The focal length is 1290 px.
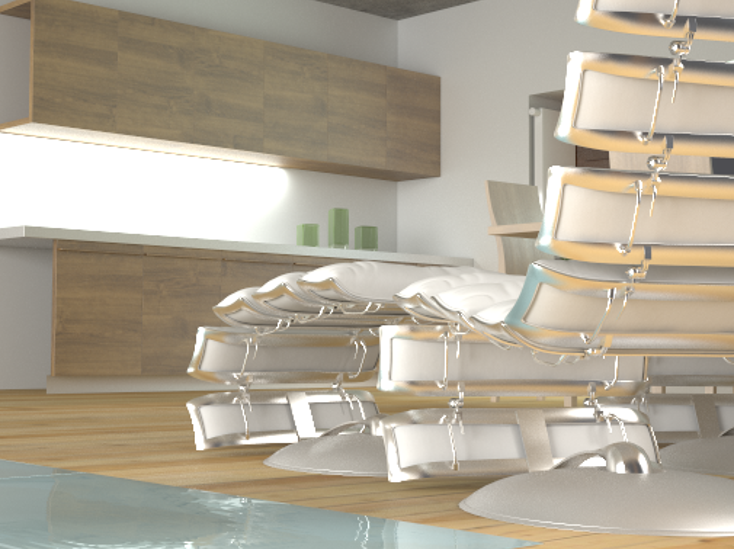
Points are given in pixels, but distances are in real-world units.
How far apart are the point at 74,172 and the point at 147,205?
52 cm

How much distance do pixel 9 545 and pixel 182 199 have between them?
589 centimetres

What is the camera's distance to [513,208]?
20.0 feet

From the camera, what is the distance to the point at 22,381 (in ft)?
21.8

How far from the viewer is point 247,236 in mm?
7795

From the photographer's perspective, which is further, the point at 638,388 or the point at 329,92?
the point at 329,92

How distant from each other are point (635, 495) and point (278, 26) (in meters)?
6.42

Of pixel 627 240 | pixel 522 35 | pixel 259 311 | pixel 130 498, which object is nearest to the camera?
pixel 627 240

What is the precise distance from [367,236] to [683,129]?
5.93 metres

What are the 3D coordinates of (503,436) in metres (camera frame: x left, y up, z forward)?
(-0.25, -0.30, 2.44)

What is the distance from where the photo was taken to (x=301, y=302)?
275 cm

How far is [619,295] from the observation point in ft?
6.26

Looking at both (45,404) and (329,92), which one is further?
(329,92)

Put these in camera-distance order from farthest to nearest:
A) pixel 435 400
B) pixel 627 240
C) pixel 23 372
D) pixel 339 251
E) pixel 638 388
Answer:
pixel 339 251, pixel 23 372, pixel 435 400, pixel 638 388, pixel 627 240

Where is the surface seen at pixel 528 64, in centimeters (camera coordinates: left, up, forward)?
(-98, 129, 806)

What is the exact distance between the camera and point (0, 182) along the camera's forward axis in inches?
259

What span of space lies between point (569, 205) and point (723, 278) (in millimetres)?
290

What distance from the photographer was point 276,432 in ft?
10.0

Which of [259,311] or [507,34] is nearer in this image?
[259,311]

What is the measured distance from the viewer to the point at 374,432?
2.85m

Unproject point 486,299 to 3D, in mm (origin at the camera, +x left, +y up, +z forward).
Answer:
(-191, -41, 2130)

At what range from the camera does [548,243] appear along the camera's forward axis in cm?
186

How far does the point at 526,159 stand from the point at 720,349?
605 centimetres
